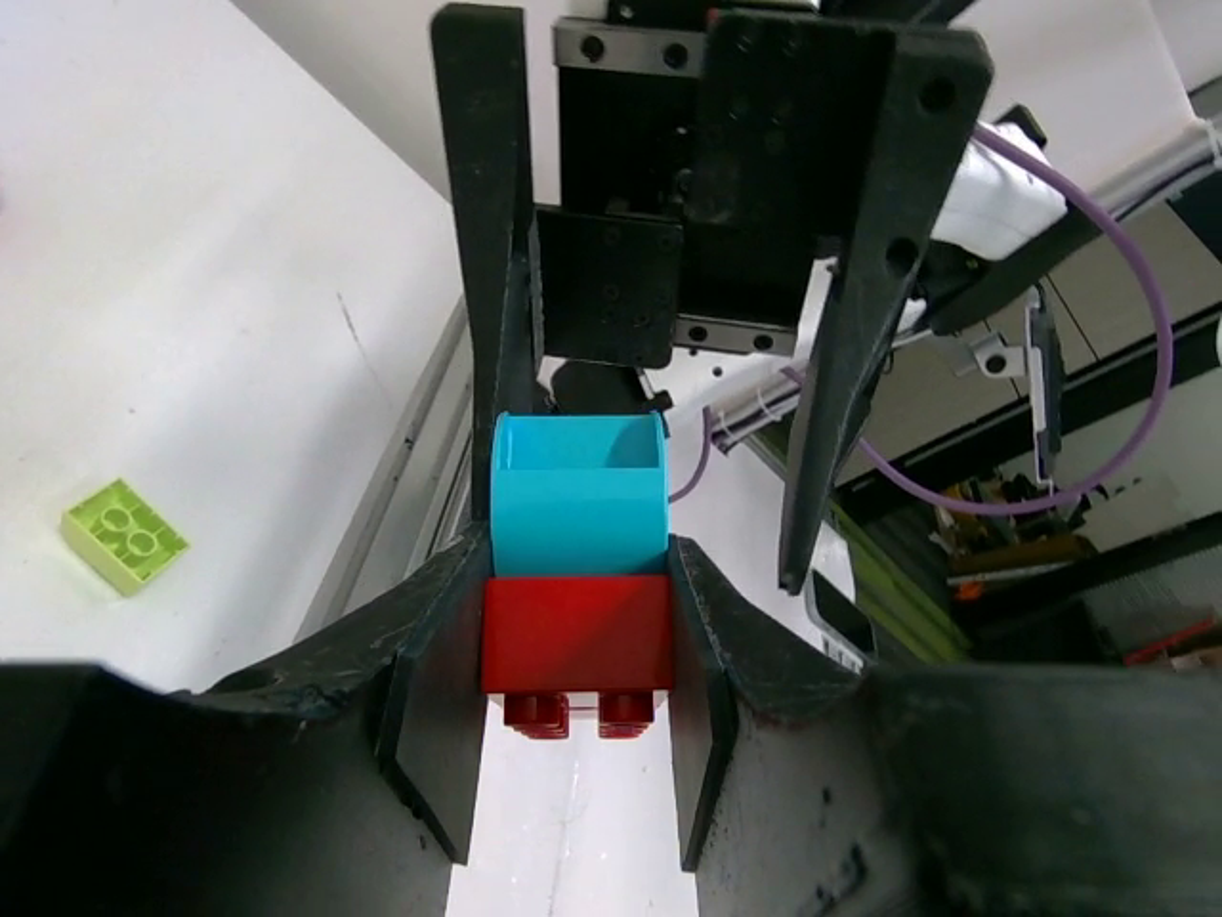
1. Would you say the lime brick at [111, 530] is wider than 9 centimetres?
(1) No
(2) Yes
(1) No
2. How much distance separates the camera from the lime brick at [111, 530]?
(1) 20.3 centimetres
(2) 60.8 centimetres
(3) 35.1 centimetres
(3) 35.1 centimetres
